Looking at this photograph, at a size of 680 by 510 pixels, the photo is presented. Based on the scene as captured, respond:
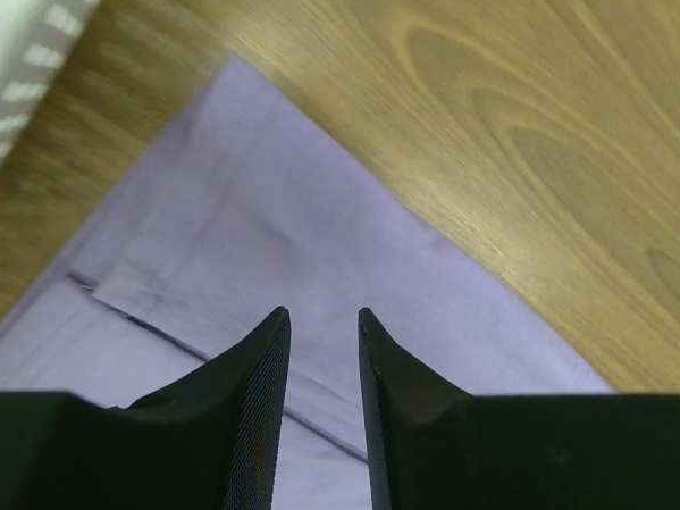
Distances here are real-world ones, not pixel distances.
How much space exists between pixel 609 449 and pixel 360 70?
0.525ft

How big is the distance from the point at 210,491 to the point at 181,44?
148 mm

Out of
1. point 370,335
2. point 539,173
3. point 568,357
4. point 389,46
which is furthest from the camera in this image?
point 568,357

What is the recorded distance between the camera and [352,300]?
0.193 m

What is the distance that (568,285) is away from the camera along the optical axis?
0.208 metres

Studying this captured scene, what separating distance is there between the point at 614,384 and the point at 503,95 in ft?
0.531

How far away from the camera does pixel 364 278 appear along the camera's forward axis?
0.191m

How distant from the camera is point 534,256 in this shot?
20.1 cm

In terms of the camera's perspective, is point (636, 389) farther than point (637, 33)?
Yes

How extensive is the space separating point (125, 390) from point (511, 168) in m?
0.190

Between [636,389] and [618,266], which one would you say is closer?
[618,266]

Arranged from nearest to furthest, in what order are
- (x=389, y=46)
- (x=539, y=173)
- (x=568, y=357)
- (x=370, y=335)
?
1. (x=370, y=335)
2. (x=389, y=46)
3. (x=539, y=173)
4. (x=568, y=357)

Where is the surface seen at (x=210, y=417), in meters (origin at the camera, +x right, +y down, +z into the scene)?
(-0.018, 0.022, 0.061)

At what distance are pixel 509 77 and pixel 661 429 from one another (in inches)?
6.80

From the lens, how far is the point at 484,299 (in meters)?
0.203

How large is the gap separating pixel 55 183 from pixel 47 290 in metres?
0.042

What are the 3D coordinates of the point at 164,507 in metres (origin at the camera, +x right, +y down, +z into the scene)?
(-0.021, 0.030, 0.052)

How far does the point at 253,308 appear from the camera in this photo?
18.7cm

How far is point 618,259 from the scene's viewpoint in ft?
0.684

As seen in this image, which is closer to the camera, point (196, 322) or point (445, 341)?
point (196, 322)

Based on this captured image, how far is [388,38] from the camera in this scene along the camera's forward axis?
16.5 centimetres

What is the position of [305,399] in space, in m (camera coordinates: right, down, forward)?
(-0.016, 0.067, 0.204)

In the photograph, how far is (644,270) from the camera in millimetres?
213
